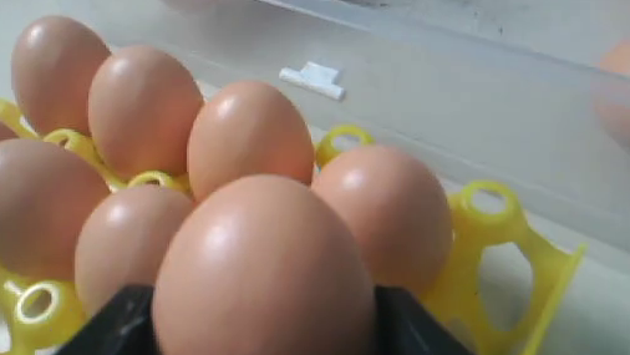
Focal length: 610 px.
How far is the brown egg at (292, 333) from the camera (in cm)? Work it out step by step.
Real size ≈ 3.7 cm
Edge pixels: (156, 333), (372, 333)
Apparent size = 372 - 156 = 216 px
Distance = focal length × real size / apparent size = 610 × 3.7 / 216 = 10.4 cm
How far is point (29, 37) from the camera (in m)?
0.237
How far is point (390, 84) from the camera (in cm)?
22.0
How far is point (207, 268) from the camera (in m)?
0.102
